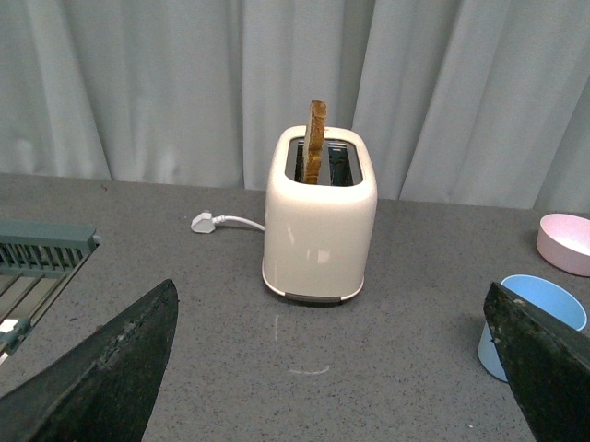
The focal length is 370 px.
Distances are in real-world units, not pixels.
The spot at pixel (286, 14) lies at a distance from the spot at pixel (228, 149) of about 25 centimetres.
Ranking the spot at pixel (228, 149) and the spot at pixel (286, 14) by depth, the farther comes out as the spot at pixel (228, 149).
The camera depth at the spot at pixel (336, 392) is 38 centimetres.
